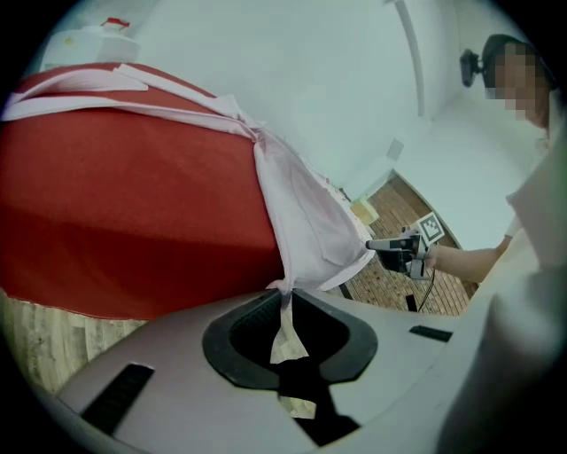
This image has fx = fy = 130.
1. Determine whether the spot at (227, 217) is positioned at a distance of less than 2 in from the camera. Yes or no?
no
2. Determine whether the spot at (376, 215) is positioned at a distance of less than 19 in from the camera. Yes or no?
no
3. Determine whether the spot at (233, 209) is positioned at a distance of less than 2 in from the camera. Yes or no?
no
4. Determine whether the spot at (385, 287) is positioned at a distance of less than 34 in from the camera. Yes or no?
no
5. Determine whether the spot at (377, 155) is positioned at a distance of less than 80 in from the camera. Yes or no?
yes
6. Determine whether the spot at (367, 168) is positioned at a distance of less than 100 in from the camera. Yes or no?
yes
